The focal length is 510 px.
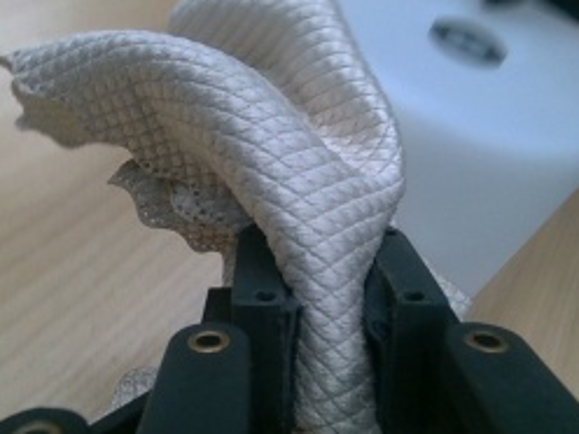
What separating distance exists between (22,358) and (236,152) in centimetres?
13.2

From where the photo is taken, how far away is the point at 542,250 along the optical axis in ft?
0.872

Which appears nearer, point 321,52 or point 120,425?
point 120,425

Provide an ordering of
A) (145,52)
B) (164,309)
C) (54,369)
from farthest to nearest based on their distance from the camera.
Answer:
(164,309), (54,369), (145,52)

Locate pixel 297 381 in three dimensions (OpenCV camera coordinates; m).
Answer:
(0.001, 0.027, 0.084)

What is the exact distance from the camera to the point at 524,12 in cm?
14.3

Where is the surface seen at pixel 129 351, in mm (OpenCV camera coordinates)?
(-58, 48, 179)

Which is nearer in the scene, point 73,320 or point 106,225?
point 73,320

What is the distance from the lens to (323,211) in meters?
0.083

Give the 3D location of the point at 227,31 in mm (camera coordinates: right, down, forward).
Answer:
(-12, -35, 98)

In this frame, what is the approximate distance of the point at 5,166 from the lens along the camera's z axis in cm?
21.7

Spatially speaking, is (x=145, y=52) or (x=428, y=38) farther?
(x=428, y=38)

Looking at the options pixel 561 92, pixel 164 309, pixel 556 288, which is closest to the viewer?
pixel 561 92

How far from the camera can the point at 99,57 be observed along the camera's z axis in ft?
0.290

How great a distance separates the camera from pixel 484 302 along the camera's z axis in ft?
0.768

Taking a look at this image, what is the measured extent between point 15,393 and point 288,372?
126 mm

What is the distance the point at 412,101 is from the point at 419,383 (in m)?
0.059

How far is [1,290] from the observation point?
181mm

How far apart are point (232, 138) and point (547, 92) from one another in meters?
0.081

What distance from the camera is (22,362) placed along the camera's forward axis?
16.7 centimetres

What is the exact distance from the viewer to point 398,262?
87 millimetres

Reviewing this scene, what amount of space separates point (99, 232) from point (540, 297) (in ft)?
0.669

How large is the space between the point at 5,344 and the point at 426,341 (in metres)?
0.154
